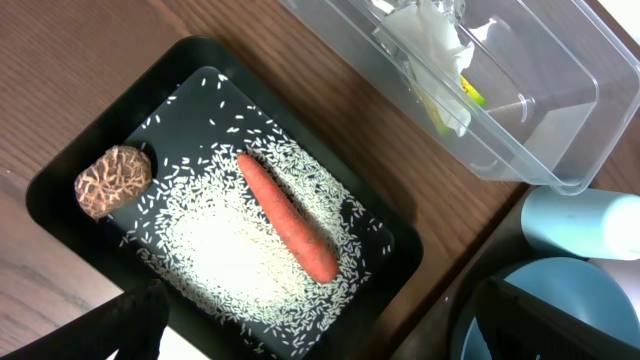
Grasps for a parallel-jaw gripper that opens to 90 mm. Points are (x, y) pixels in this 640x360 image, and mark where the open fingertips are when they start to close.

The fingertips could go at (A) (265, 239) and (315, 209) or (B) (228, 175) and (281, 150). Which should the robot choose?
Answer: A

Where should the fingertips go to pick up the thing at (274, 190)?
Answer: [[263, 234], [305, 202]]

